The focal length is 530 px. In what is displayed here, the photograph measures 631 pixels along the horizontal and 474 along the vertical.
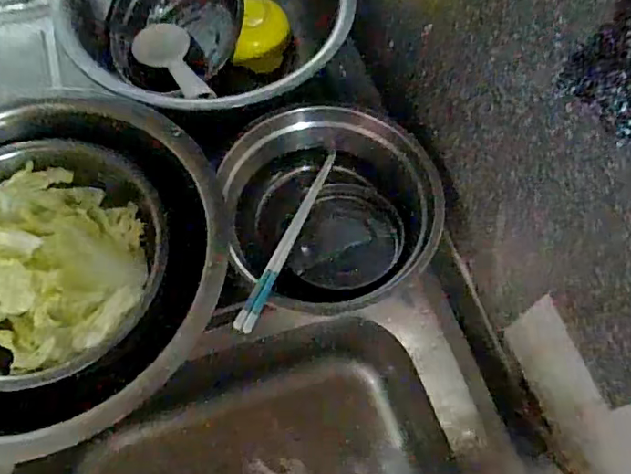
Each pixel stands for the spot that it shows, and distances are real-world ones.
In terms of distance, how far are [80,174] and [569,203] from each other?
0.457 metres

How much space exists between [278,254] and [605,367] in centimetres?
28.2

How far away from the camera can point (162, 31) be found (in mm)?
656

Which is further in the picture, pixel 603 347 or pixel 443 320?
pixel 443 320

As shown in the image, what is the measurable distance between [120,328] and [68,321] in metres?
0.047

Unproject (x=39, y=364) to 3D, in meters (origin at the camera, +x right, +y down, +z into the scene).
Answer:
(-0.238, 0.110, 0.468)

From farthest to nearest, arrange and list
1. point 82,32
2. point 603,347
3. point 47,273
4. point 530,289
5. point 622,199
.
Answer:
point 82,32
point 47,273
point 530,289
point 603,347
point 622,199

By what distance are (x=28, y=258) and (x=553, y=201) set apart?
0.461 metres

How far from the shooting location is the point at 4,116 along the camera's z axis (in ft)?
1.662

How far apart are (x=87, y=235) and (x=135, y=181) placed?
71 mm

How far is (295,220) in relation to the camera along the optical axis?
0.538m

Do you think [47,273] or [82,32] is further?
[82,32]

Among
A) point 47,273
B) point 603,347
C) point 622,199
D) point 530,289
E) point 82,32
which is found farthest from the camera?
point 82,32

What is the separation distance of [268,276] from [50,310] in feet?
0.658

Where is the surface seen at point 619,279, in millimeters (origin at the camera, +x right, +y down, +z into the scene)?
(194, 26, 339)

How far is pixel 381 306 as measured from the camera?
56.2 centimetres

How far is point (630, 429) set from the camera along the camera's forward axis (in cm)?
37.2

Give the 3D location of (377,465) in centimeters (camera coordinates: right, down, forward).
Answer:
(7.4, 27.0, 64.5)

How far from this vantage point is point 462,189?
519 mm

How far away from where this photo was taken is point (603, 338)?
0.371 metres

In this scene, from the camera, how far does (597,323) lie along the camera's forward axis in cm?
37.3

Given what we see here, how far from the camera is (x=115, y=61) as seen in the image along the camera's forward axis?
0.657 meters

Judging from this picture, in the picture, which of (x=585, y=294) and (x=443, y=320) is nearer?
(x=585, y=294)
